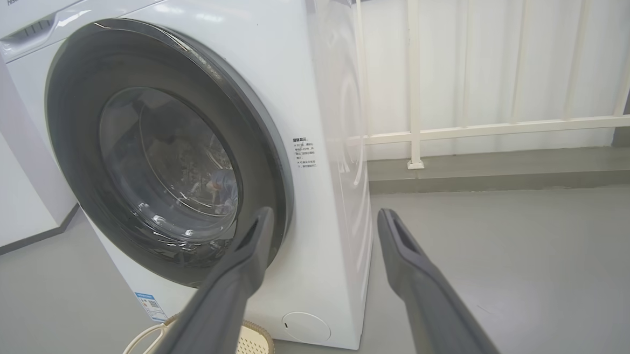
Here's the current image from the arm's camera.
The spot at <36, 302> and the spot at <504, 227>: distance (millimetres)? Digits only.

1670

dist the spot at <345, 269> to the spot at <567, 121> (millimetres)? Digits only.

1126

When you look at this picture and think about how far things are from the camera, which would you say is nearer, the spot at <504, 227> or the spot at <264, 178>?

spot at <264, 178>

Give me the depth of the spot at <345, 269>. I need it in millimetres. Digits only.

465

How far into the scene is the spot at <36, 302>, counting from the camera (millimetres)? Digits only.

896

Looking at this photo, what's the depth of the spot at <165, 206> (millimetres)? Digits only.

578

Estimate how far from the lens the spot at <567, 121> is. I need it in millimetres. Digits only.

973

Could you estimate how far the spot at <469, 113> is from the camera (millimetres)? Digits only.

1073

